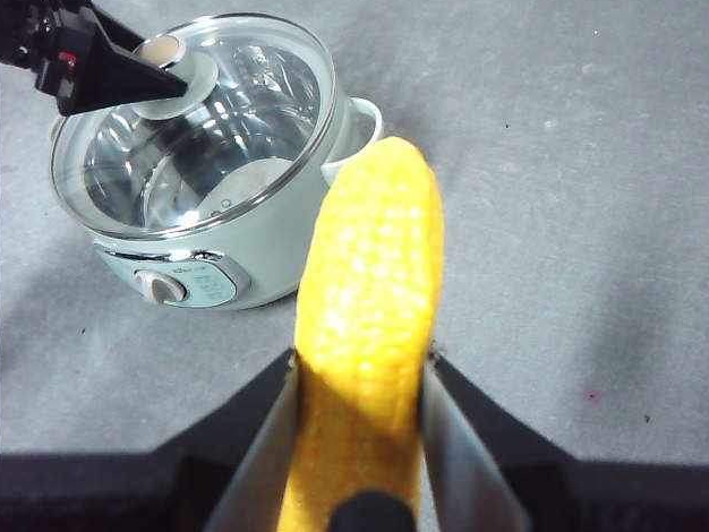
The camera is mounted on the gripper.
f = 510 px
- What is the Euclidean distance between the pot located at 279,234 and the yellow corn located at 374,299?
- I'd say 28.0 cm.
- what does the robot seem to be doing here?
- putting corn in a pot
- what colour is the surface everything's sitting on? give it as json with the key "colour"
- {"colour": "grey"}
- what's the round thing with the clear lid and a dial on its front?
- it's a small electric cooking pot.
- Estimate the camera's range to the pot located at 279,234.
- I'd estimate 38.5 cm.
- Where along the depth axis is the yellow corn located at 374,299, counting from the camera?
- It's roughly 11.4 cm from the lens.
